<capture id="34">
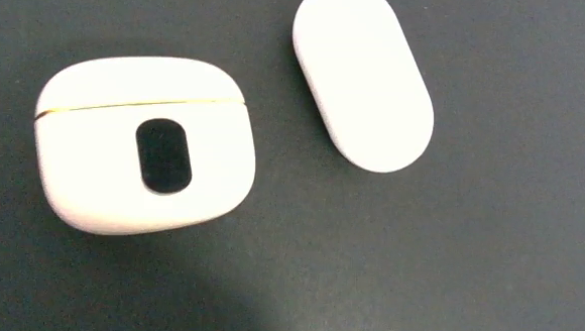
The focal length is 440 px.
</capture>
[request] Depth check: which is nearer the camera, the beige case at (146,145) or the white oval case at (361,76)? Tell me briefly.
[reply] The beige case sits closer.
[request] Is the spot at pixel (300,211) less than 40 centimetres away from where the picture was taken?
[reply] Yes
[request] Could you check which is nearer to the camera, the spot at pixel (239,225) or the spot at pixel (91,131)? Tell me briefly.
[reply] The spot at pixel (91,131) is closer.
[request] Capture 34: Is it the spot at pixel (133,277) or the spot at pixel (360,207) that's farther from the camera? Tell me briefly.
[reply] It's the spot at pixel (360,207).
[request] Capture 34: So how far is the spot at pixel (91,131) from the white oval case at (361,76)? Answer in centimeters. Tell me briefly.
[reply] Around 8.2 centimetres.
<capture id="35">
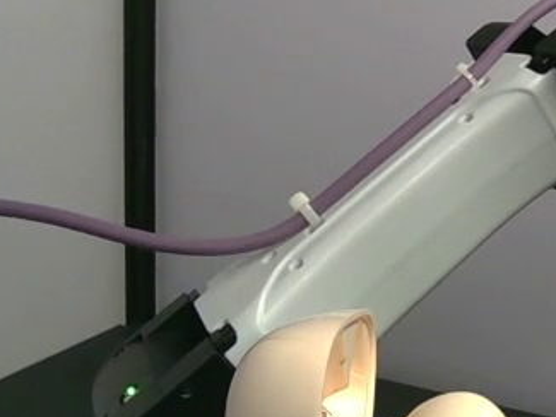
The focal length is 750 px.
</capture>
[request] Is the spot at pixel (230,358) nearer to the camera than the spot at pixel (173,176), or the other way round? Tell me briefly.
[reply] That would be the spot at pixel (230,358).
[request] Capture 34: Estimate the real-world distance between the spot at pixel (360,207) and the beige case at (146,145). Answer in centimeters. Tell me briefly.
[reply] The distance is about 8.0 centimetres.
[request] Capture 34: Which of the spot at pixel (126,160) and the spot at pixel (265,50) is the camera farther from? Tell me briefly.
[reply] The more distant is the spot at pixel (265,50).
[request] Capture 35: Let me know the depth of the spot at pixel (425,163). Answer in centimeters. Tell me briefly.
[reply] Depth: 29.7 centimetres.
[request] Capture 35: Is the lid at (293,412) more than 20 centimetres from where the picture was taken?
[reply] Yes
